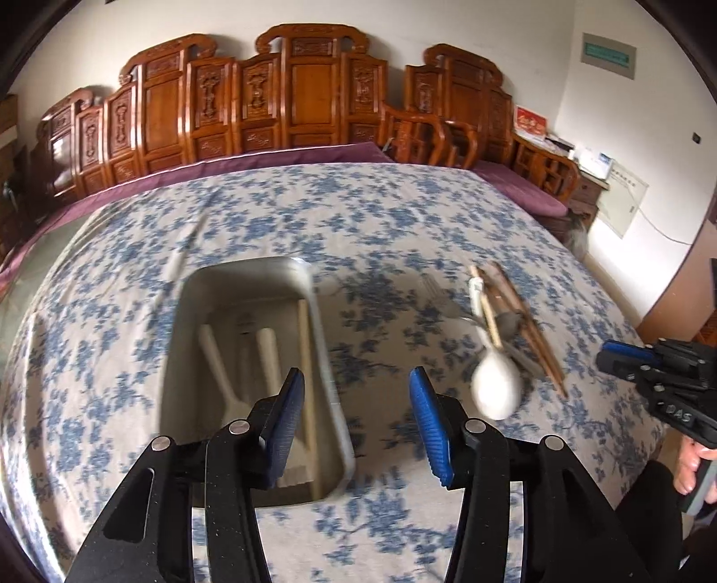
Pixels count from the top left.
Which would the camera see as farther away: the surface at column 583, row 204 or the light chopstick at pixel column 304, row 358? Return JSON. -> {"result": "surface at column 583, row 204"}
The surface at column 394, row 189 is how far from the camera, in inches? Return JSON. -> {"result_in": 20.6}
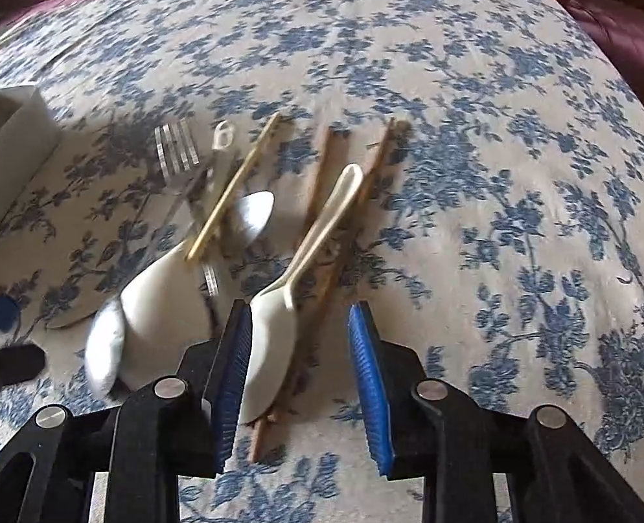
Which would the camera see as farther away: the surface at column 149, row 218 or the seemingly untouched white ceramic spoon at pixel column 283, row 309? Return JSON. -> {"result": "surface at column 149, row 218"}
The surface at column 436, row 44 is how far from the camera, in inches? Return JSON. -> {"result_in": 13.1}
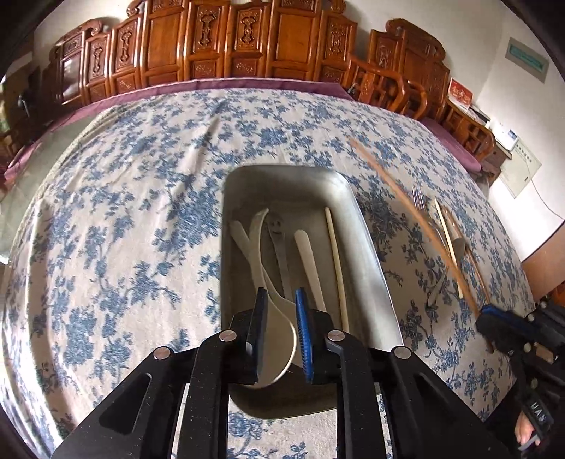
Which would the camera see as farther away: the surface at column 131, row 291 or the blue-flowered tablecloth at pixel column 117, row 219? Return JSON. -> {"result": "blue-flowered tablecloth at pixel column 117, row 219"}
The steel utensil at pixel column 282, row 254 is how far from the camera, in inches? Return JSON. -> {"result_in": 8.4}
